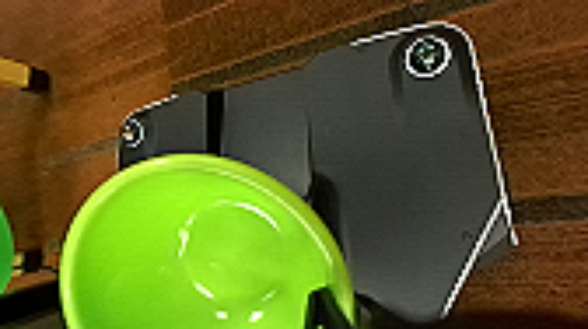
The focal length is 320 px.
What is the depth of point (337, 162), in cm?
44.6
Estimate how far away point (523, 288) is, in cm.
57.8
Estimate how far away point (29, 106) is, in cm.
125.0
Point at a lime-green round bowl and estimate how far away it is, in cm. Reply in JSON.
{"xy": [201, 250], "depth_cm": 16.6}
